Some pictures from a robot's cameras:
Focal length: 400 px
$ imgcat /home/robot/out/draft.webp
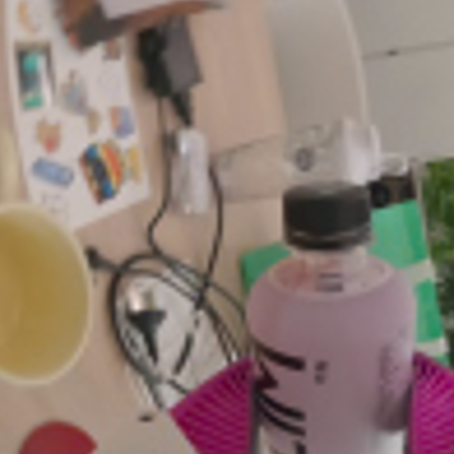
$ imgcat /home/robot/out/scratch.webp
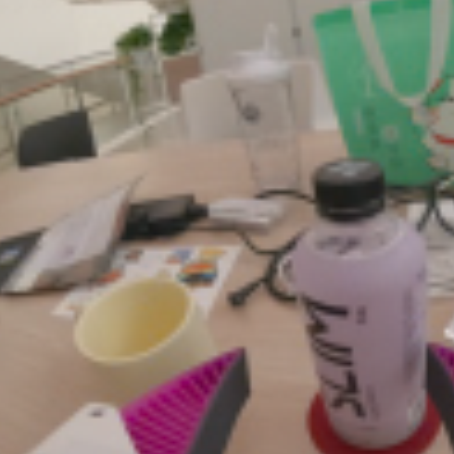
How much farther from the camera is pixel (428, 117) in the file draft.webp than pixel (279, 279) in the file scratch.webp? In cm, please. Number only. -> 201.5
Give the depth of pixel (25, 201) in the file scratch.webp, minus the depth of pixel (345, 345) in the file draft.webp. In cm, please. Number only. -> 87.7
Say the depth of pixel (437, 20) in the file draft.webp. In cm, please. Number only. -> 222.3
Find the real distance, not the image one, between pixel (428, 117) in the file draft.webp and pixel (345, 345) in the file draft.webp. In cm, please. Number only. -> 277.9
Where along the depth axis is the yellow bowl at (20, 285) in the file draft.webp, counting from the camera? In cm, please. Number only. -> 24.2
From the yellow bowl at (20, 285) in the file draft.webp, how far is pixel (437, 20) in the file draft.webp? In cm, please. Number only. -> 288.5
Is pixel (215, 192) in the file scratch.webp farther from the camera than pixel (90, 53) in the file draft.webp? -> yes
